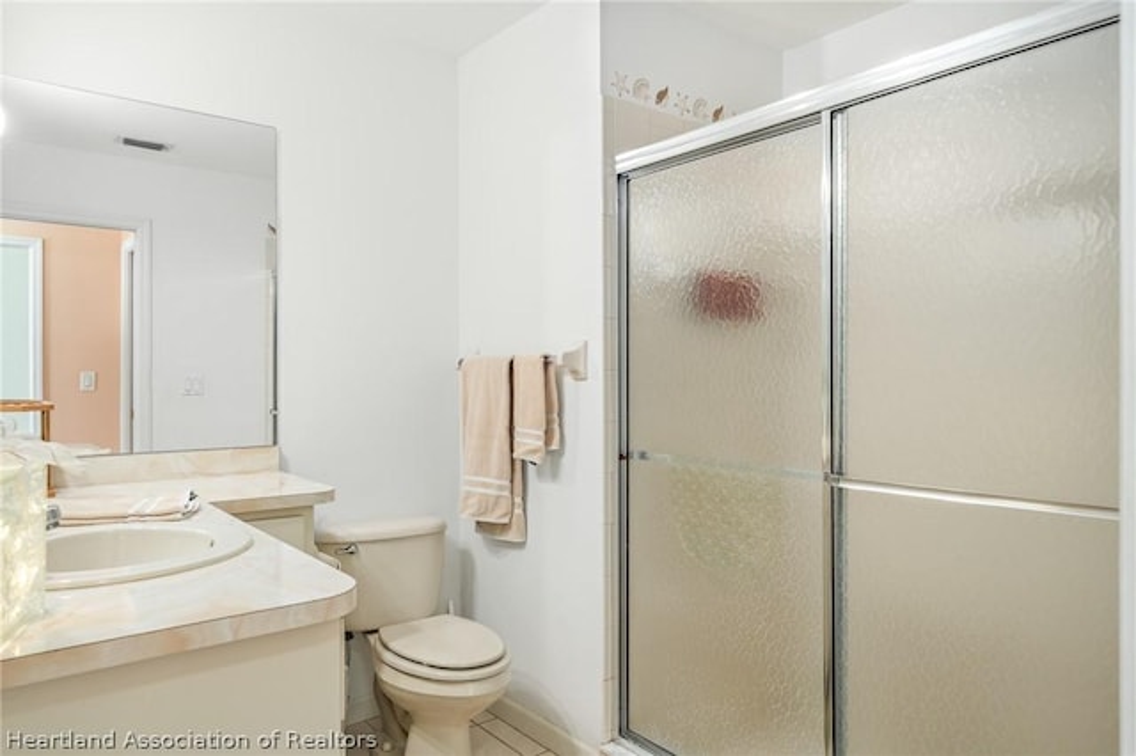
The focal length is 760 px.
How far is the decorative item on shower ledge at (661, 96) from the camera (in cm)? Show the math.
Edges: (608, 80), (727, 116)
True size ≈ 40.2 cm
Apparent size = √((727 - 608)² + (116 - 80)²) = 124 px
Depth = focal length · true size / apparent size = 760 · 40.2 / 124 = 246.4 cm
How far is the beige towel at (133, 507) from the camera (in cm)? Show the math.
Edges: (50, 514), (201, 504)
True size ≈ 32.5 cm
Apparent size = √((201 - 50)² + (514 - 504)²) = 151 px
Depth = focal length · true size / apparent size = 760 · 32.5 / 151 = 163.6 cm
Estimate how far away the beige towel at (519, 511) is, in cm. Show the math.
Edges: (515, 458), (515, 544)
True size ≈ 29.2 cm
Apparent size = 544 - 458 = 86 px
Depth = focal length · true size / apparent size = 760 · 29.2 / 86 = 258.0 cm
